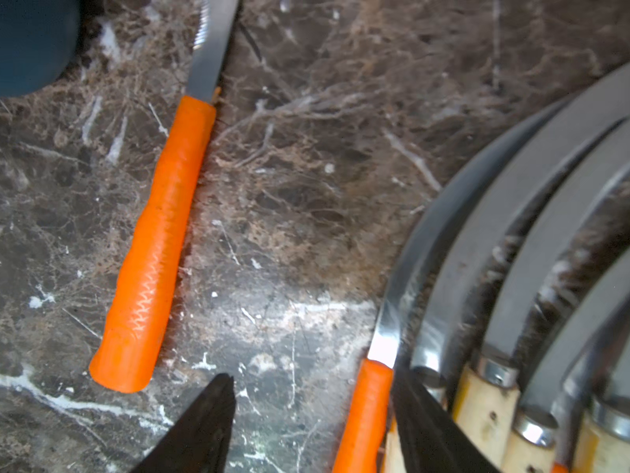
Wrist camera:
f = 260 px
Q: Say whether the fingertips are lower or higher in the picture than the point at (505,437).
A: The fingertips are higher in the picture.
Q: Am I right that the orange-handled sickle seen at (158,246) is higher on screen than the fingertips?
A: Yes.
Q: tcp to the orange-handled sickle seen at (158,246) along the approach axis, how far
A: The axial distance from the jaws to the orange-handled sickle seen at (158,246) is 4.6 cm.
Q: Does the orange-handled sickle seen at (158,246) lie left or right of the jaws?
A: In this image, the orange-handled sickle seen at (158,246) sits on the gripper's left.
